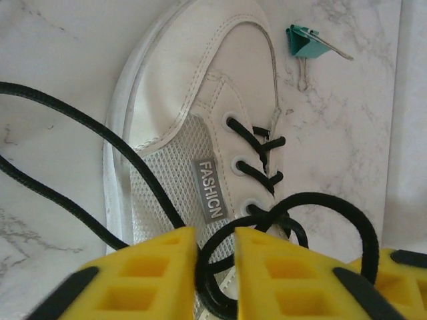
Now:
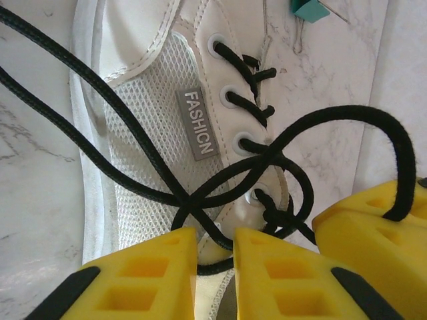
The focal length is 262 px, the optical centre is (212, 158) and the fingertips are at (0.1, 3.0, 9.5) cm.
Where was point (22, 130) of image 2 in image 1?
[31, 234]
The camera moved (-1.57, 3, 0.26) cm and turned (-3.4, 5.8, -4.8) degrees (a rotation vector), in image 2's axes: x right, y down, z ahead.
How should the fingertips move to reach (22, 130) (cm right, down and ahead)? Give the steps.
Same point in image 1: (31, 234)
Lens distortion: small
Without the rotation = (31, 234) rotated by (3.4, -5.8, 4.8) degrees = (-14, 205)
Shift in y = 205 - 130 = 75 px
Pixels from centre = 205 - 158 = 47 px
Depth = (focal length · move down - pixels from centre · move ahead) / shift = (262 · 3 - 47 · 0.26) / 75 = (786 - 12.22) / 75 = 773.78 / 75 = 10.3 cm
Right of the camera = (x - centre x) · depth / focal length = (22 - 212) · 10.3 / 262 = -7.5 cm
Down from the camera = (y - centre y) · depth / focal length = (130 - 158) · 10.3 / 262 = -1.1 cm
Offset = (right, down, depth) - fingertips = (-7.5, -1.1, 10.3) - (0.1, 3.0, 9.5) = (-7.6, -4.1, 0.8) cm
If I closed now, would that point be between the fingertips? no
